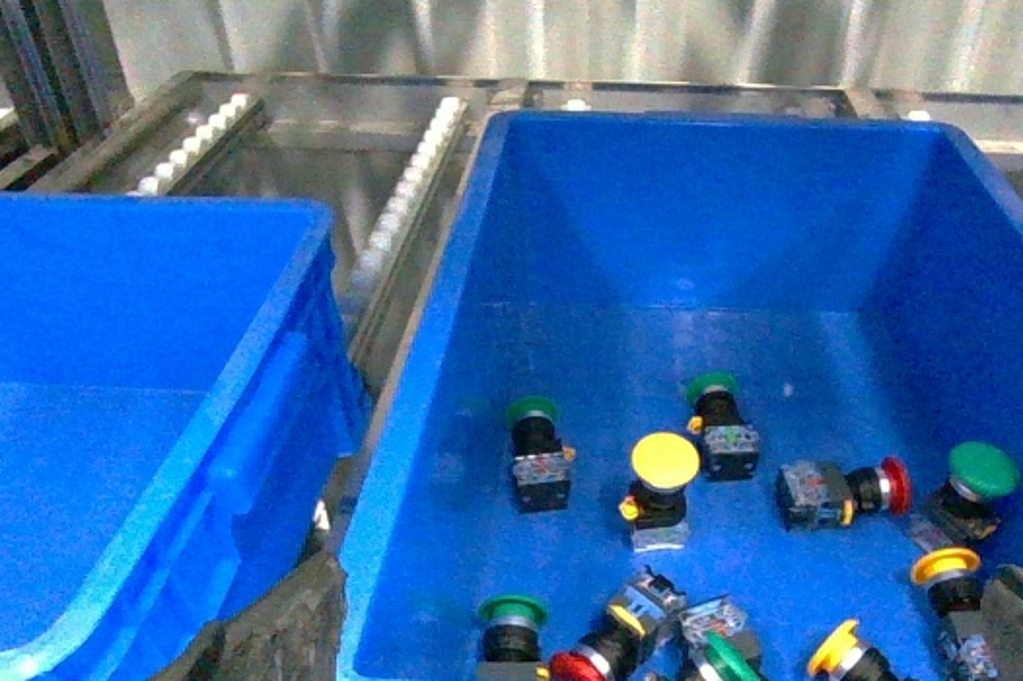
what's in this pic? A blue plastic bin holding loose push-button switches with coloured caps, next to another blue bin on a frame with white rollers.
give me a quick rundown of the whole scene Two blue plastic bins sit side by side on a metal frame with rows of small white rollers. The right one has push-button switches with green, yellow and red caps scattered mostly toward the near end, while the visible part of the left one looks empty. Dark gripper parts poke in at the bottom, and a pale ridged or draped surface is behind.
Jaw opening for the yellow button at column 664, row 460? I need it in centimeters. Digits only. 4.2
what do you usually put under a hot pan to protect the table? A trivet
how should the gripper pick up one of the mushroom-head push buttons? Grip it around the rigid body rather than pressing on the coloured cap, and keep clear of the neighbouring parts.
